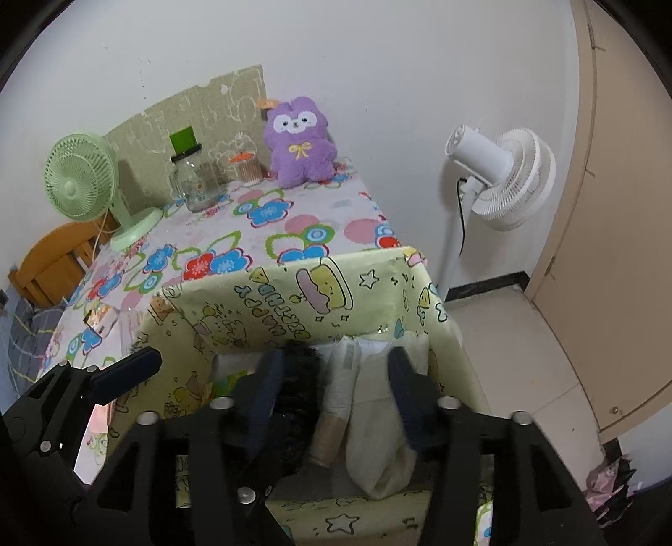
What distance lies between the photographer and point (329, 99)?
1.612 ft

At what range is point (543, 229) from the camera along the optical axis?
836mm

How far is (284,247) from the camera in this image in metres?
0.347

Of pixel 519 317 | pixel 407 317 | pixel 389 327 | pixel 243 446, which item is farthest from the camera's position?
pixel 519 317

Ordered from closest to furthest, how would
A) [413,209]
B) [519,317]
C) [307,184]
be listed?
[307,184] → [413,209] → [519,317]

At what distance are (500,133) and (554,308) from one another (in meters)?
0.832

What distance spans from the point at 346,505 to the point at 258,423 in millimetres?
66

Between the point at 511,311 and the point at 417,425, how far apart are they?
1279 mm

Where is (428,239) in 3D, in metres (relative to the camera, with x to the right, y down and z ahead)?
(0.322, -0.164, 0.829)

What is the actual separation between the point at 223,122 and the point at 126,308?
0.465 m

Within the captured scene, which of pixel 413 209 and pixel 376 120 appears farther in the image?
pixel 413 209

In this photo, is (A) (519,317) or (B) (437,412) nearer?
(B) (437,412)

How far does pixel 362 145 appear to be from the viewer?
1.922 ft

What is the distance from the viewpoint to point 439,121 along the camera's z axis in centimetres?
54.7

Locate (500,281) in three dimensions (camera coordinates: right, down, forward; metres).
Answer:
(0.818, -0.033, 1.084)

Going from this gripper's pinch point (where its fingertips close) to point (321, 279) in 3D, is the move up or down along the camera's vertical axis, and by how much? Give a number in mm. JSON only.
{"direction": "up", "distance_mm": 42}

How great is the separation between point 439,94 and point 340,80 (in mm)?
262

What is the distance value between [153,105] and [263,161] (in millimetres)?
347

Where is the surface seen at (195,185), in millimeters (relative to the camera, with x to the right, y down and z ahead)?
(-285, -212, 451)

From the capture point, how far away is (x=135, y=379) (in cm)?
11.2

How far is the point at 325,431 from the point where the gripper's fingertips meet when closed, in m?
0.058

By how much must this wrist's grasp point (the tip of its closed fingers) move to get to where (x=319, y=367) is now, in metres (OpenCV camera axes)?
(-0.011, 0.020, 0.050)

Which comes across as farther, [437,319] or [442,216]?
[442,216]

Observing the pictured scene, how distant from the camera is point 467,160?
0.476m

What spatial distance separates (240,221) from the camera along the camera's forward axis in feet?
1.387

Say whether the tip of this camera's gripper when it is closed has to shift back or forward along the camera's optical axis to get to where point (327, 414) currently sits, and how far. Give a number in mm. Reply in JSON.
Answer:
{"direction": "forward", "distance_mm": 27}

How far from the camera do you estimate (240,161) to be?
1.546 ft
